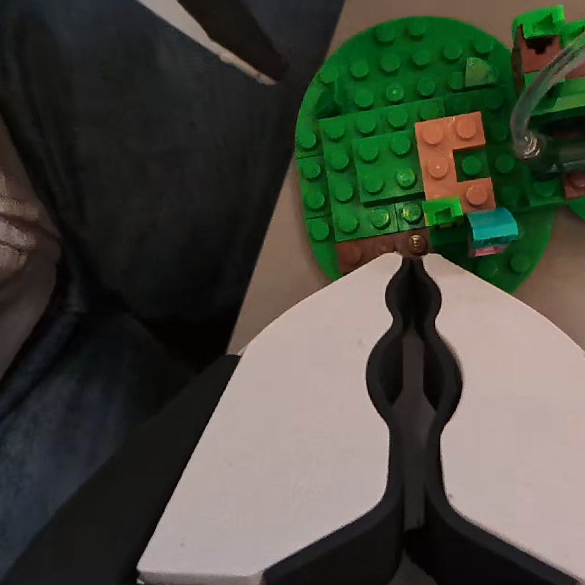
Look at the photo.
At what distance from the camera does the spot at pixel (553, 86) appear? Looks like 116 millimeters.
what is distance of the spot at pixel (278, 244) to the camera Around 162 millimeters.
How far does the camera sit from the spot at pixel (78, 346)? The camera is 365 millimeters from the spot at pixel (78, 346).
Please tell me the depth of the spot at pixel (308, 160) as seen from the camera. 156 millimeters.
